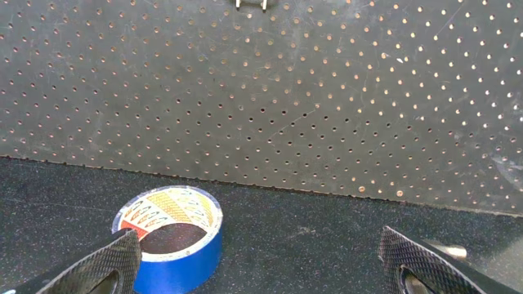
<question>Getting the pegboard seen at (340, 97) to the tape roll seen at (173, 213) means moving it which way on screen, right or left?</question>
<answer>left</answer>
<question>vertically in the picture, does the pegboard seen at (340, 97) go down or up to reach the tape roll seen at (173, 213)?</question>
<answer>down</answer>
